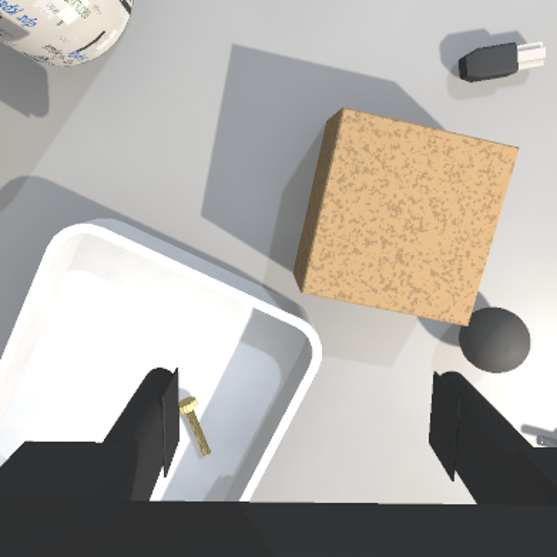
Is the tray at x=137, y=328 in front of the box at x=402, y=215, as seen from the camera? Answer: No
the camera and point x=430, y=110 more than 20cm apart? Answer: Yes
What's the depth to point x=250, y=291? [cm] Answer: About 24.6cm
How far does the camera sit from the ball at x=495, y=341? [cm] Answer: About 24.9cm
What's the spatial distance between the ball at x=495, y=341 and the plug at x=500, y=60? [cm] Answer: About 14.2cm
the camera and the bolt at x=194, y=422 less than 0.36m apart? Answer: Yes
